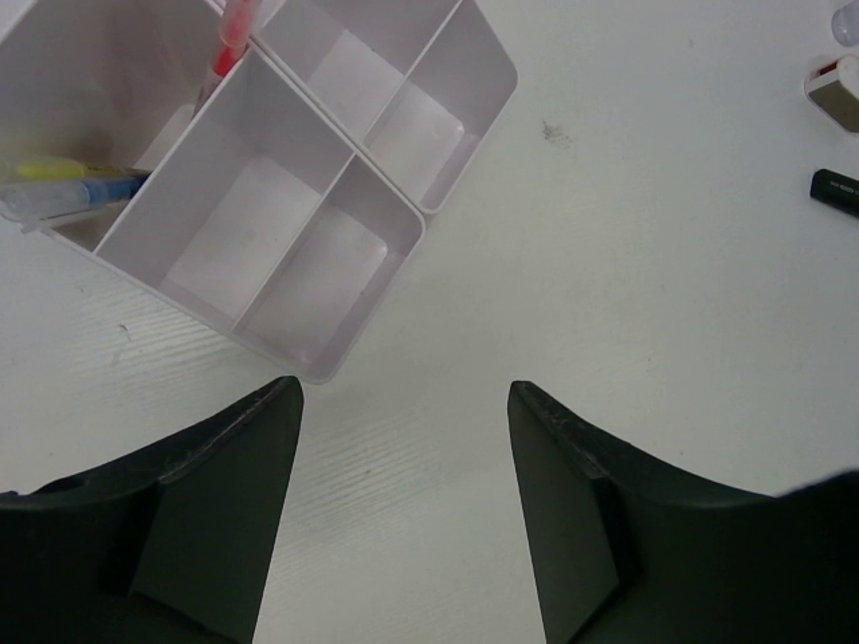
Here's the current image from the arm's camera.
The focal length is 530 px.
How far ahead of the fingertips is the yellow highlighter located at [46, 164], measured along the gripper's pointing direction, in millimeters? 80 millimeters more.
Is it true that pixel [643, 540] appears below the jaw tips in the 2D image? Yes.
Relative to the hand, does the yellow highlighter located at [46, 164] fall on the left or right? Left for the yellow highlighter located at [46, 164].
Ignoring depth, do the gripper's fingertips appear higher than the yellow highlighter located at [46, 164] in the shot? No.
